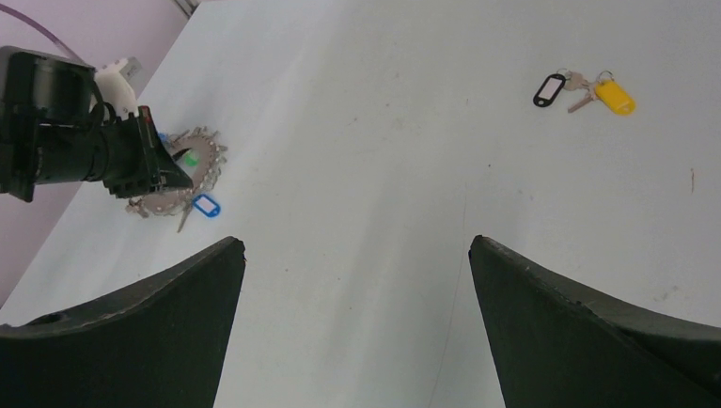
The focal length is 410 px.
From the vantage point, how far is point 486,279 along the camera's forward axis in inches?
5.21

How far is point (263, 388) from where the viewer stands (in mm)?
426

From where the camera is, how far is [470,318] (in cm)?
38.7

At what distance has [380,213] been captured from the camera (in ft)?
1.550

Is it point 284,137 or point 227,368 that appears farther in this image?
point 284,137

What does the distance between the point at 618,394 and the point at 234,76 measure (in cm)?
72.3

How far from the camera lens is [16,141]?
0.344 metres

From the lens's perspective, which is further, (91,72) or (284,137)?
(284,137)

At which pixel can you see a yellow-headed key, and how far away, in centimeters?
(614, 96), 43.2 centimeters

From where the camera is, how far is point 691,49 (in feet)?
1.411

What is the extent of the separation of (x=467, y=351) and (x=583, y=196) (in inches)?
7.48

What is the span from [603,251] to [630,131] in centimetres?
13.7

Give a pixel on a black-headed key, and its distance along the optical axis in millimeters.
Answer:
(550, 89), 466 millimeters

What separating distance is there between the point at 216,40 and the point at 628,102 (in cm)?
68.5

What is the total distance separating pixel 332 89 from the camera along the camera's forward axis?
1.944 feet

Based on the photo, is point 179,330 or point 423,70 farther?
point 423,70

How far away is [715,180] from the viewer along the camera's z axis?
367mm

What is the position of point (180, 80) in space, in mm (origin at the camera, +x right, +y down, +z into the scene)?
(-335, -230, 744)

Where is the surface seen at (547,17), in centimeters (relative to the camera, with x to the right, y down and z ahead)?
(24.2, -24.2, 51.7)
